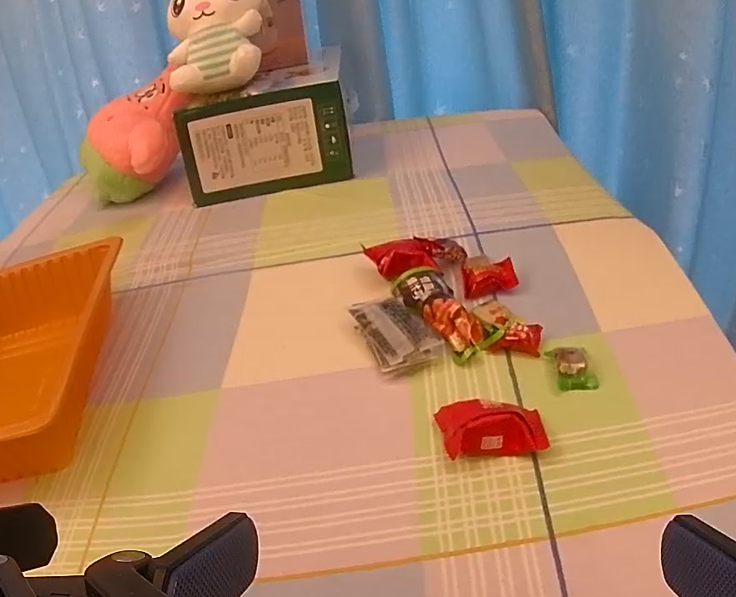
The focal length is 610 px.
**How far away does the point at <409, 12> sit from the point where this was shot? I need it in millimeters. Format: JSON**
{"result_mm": 956}

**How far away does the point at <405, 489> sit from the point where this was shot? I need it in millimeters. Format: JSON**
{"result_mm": 364}

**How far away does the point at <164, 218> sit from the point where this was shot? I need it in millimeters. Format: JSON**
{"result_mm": 760}

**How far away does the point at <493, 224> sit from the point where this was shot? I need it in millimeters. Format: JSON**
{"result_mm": 617}

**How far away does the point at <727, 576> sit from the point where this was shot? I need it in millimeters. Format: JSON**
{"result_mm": 86}

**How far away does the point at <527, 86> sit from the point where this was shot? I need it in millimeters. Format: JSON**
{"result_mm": 921}

